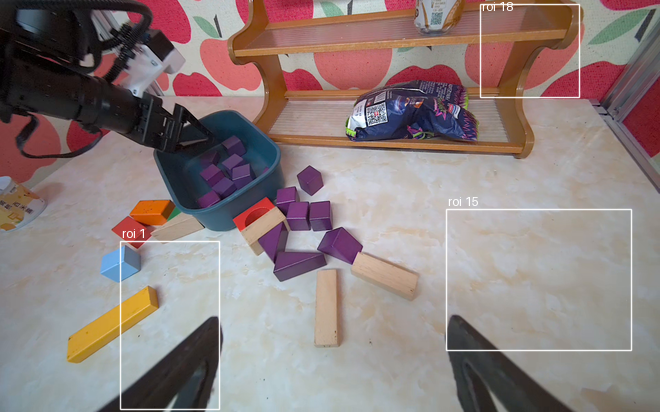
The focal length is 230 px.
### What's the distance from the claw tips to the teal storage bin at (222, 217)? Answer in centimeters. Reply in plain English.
approx 28.4cm

